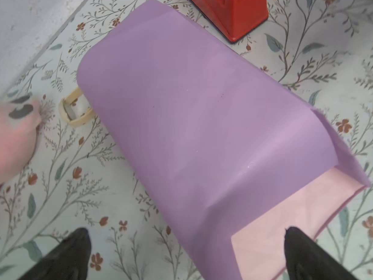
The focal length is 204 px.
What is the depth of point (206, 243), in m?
0.147
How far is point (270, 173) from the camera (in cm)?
14.7
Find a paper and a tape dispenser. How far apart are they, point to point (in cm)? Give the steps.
Paper: pixel (200, 131), depth ≈ 16.4 cm
Tape dispenser: pixel (231, 6), depth ≈ 23.3 cm
Gap in the image plane ≈ 13.8 cm
Depth gap = 23.3 − 16.4 = 6.9 cm
Distance = √(gap in the image plane² + depth gap²) = √(13.8² + 6.9²) = 15.4 cm
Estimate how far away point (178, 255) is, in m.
0.211
